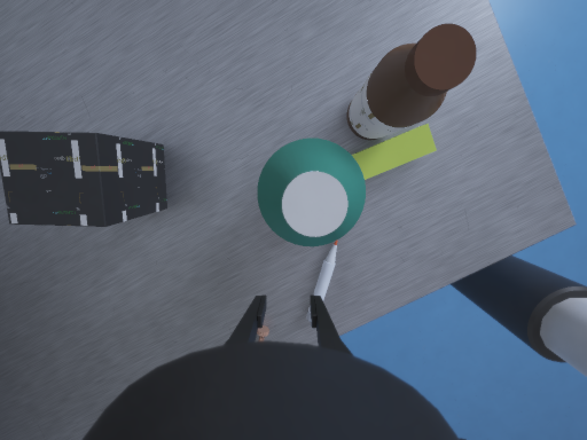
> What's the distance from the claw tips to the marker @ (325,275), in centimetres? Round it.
16 cm from the fingertips.
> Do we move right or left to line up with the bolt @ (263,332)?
Should be left.
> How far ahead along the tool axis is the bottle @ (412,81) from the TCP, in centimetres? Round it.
It's 3 cm.
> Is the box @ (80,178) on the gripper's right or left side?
Left, that's it.
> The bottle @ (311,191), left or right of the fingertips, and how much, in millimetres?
For the bottle @ (311,191): 11 mm right.
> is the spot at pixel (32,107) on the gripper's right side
Nope
